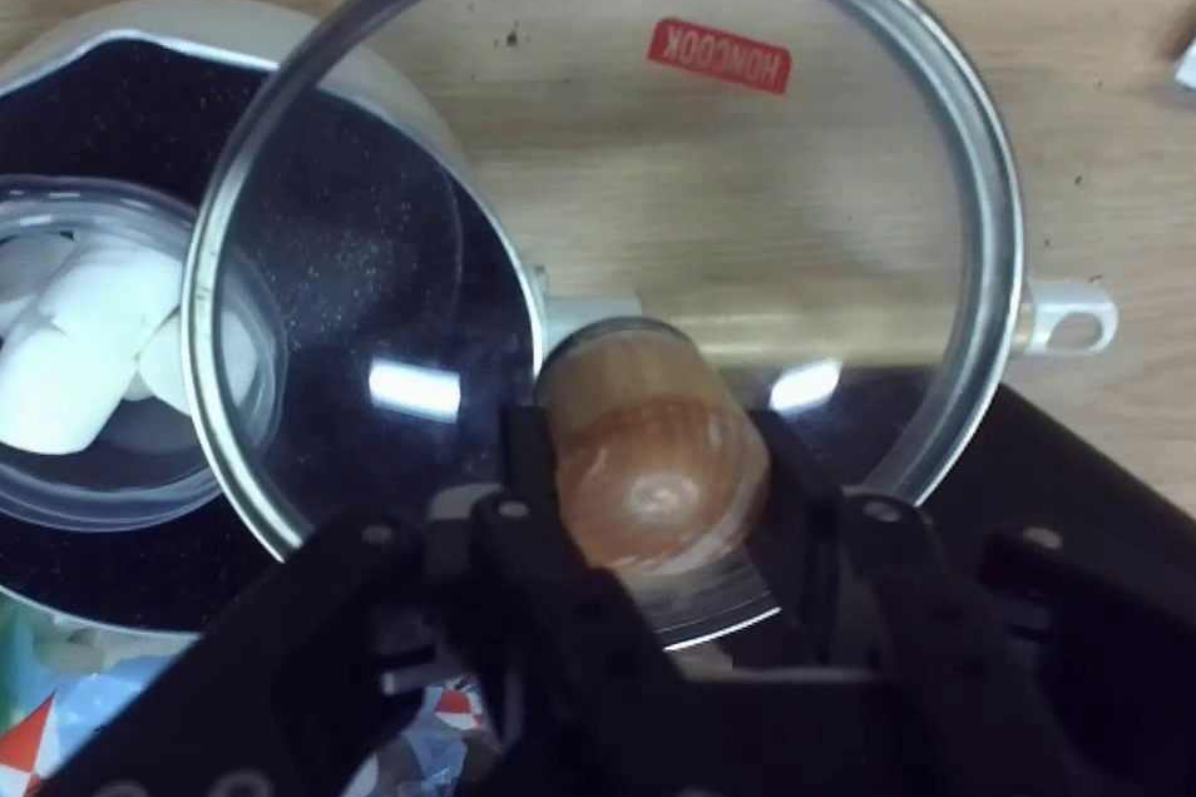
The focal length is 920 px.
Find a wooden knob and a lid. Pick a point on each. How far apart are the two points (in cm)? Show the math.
Wooden knob: pixel (657, 439), depth ≈ 14.6 cm
Lid: pixel (596, 207), depth ≈ 30.3 cm
Difference in the image plane ≈ 6.3 cm
Depth difference = 30.3 - 14.6 = 15.7 cm
Distance = √(difference in the image plane² + depth difference²) = √(6.3² + 15.7²) = 16.9 cm
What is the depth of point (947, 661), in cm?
8.9
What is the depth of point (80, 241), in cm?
22.5
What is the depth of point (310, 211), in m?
0.18
